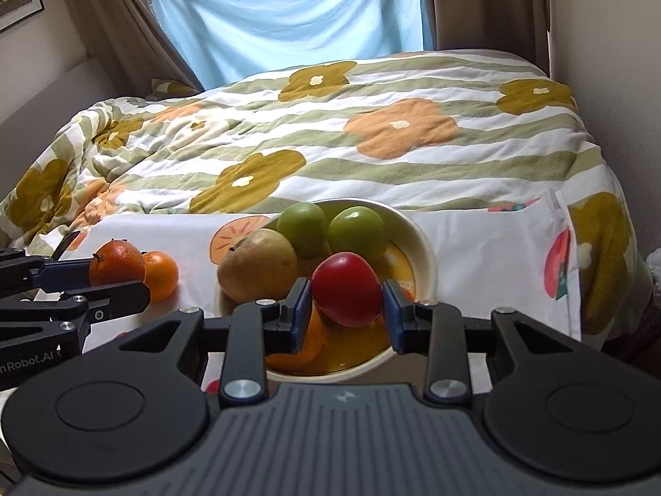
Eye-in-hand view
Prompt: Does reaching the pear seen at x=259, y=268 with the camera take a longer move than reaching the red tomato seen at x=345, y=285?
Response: Yes

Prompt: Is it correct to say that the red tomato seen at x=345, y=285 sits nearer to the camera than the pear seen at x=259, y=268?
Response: Yes

